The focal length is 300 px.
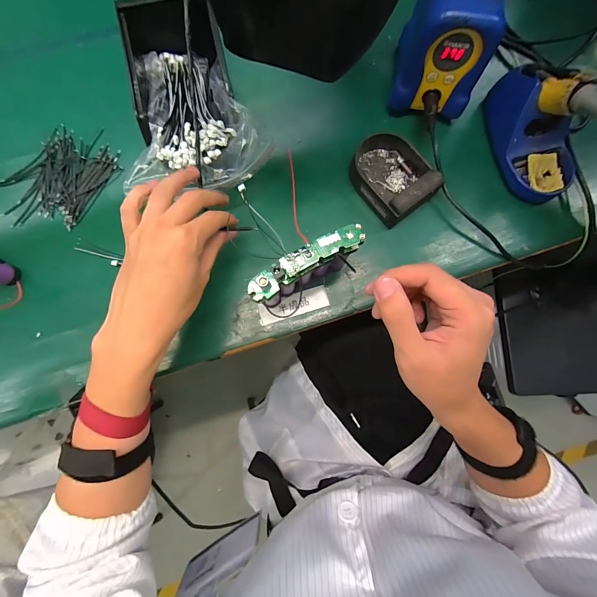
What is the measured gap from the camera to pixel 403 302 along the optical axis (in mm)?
206

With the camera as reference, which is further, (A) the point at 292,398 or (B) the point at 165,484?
(B) the point at 165,484

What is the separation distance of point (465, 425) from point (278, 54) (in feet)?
1.246

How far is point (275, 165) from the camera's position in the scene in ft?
1.355

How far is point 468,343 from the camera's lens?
7.85 inches

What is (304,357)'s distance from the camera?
54.2 centimetres

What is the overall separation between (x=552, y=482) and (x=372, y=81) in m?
0.519

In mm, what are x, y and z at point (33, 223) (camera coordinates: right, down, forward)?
(-327, -92, 374)

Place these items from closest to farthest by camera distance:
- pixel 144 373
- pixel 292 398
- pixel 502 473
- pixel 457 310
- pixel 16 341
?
pixel 457 310 → pixel 144 373 → pixel 502 473 → pixel 16 341 → pixel 292 398

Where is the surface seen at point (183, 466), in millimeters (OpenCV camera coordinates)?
(-404, 591, 1067)

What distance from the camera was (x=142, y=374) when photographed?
0.244 m

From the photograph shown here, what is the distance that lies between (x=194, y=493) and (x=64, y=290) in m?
0.973

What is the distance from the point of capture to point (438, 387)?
8.26 inches

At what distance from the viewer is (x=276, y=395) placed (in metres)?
0.552

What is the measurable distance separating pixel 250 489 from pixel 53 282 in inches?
18.79

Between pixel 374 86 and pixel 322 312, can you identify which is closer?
pixel 322 312

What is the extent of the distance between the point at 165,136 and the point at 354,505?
43.1 cm

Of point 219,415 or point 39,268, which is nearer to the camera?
point 39,268

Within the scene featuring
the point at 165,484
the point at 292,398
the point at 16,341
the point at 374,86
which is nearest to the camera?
the point at 16,341

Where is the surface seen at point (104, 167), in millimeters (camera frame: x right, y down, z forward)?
(-247, -166, 384)

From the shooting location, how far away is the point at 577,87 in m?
0.308

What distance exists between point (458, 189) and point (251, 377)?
97.3 cm

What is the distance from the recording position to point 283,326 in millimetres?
350
